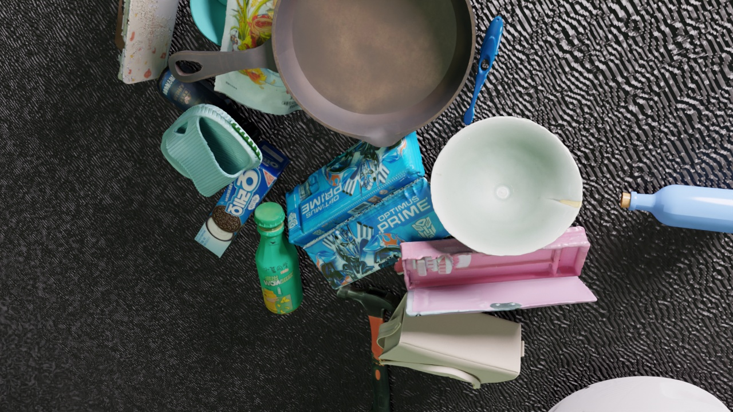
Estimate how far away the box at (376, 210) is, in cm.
72.2
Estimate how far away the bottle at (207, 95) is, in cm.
76.7
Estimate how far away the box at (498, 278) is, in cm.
66.6
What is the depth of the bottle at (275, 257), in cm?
84.8
